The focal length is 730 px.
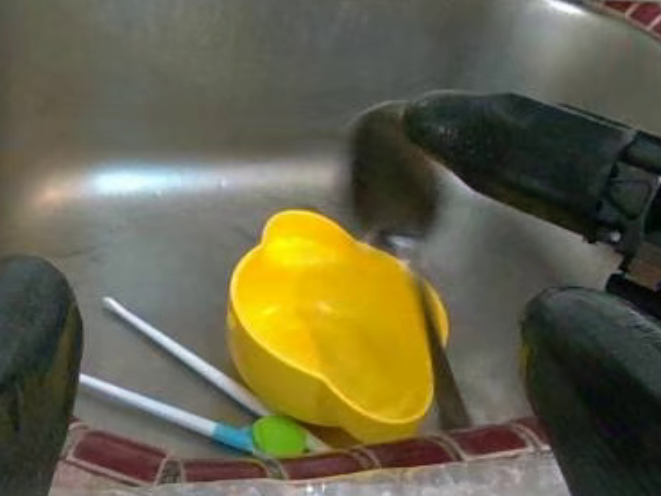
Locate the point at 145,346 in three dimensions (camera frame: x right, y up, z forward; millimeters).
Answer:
(-93, -50, 355)

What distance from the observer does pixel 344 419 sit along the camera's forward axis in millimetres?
317

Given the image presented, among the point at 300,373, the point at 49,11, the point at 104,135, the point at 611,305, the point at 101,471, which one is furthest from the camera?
the point at 104,135

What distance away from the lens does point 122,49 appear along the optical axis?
1.275ft

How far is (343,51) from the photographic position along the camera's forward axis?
450mm

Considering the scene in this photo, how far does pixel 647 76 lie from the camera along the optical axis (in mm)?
473

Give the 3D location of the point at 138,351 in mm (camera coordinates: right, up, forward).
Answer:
(-96, -52, 351)

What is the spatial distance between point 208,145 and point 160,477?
0.341 meters

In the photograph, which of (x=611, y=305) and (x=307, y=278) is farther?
(x=307, y=278)

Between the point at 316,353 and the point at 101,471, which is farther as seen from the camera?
the point at 316,353

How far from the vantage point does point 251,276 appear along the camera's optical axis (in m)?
0.370

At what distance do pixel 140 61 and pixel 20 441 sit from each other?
35.7 cm

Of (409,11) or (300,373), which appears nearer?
(300,373)

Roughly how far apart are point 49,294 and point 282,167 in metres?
0.394

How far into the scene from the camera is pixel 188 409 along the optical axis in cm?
33.2

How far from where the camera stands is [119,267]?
1.275ft

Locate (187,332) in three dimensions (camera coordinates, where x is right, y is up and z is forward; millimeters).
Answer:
(-75, -44, 370)

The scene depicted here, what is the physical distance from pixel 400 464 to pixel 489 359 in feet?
1.045

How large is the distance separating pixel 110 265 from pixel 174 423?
108 mm

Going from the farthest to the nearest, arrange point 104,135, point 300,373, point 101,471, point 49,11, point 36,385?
1. point 104,135
2. point 49,11
3. point 300,373
4. point 101,471
5. point 36,385

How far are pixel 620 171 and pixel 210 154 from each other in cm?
28.5

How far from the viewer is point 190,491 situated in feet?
0.362

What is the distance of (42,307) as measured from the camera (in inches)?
3.40
